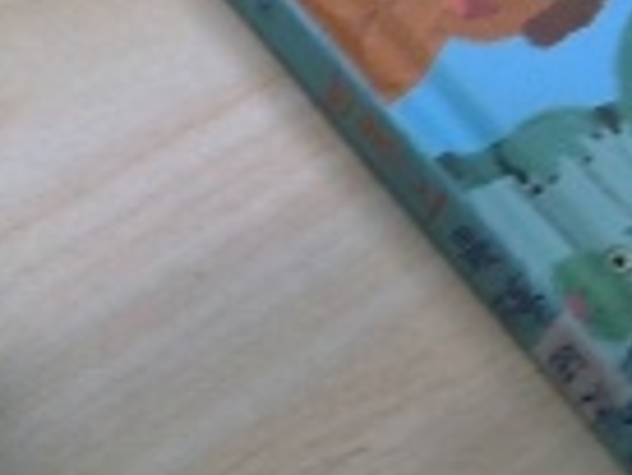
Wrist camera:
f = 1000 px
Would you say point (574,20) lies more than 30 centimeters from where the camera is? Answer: No.
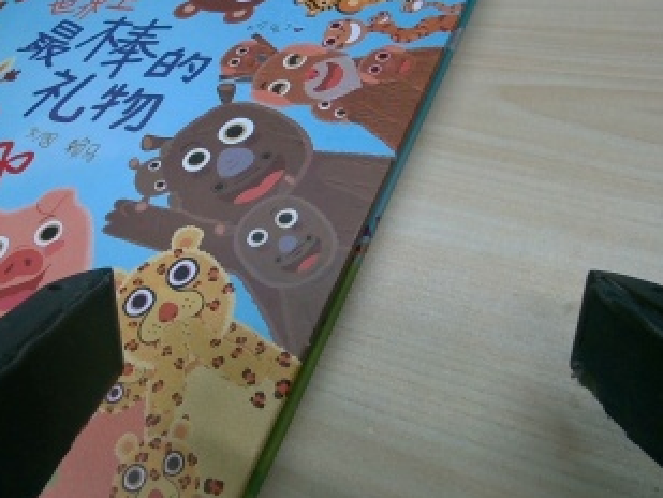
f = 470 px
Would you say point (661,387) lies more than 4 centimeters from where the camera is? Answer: Yes.
